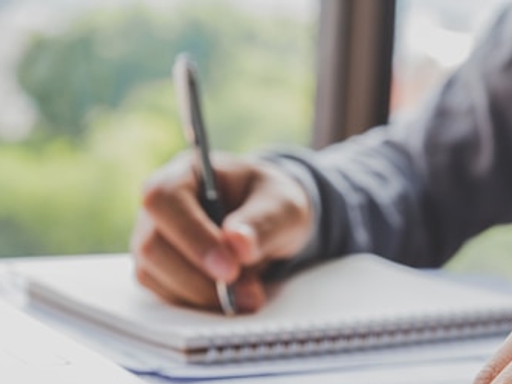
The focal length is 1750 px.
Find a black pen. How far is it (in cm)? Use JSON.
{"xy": [204, 155], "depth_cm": 79.5}
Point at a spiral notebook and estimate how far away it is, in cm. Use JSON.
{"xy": [286, 314], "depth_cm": 75.4}
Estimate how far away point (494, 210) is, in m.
1.030
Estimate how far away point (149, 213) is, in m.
0.777
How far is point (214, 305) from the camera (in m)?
0.770
